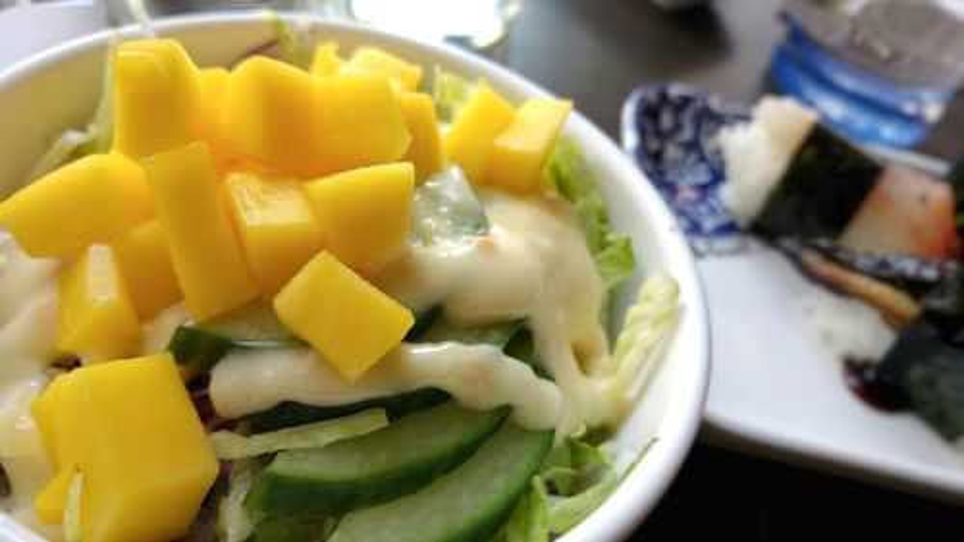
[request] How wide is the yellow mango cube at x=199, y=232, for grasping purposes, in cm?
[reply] 1.1
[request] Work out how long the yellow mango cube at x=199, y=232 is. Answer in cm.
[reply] 2.6
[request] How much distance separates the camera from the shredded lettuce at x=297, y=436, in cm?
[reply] 20.9
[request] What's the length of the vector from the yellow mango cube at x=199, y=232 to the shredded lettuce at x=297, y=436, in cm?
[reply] 3.6
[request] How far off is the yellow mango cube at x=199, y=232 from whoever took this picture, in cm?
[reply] 20.7
